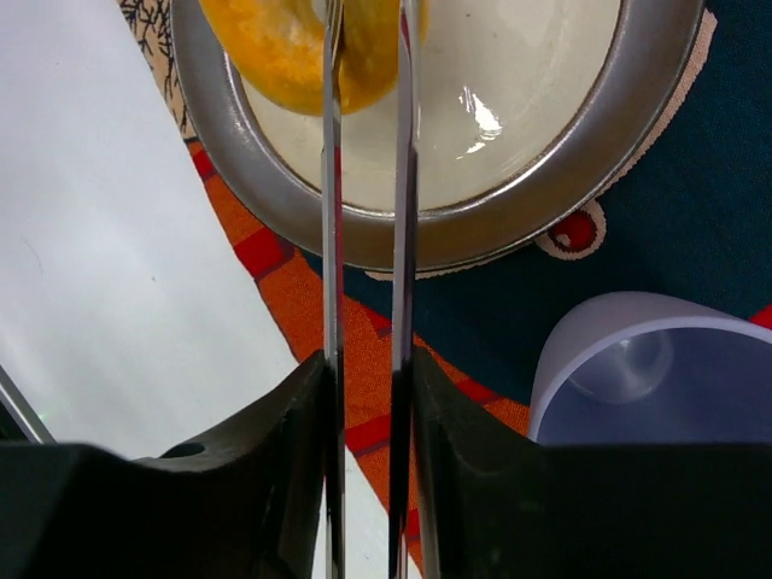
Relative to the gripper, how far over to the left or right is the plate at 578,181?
Right 80 mm.

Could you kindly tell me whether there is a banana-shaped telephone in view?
No, there isn't.

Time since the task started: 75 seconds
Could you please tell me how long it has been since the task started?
It has been 75 seconds since the task started.

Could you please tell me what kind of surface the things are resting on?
A colorful patterned cloth

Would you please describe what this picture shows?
Two thin metal gripper fingers reach toward a yellow-orange item on a grey-rimmed plate, with a pale purple cup and a white sheet-like surface nearby on a patterned cloth.

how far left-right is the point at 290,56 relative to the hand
Left 28 mm.

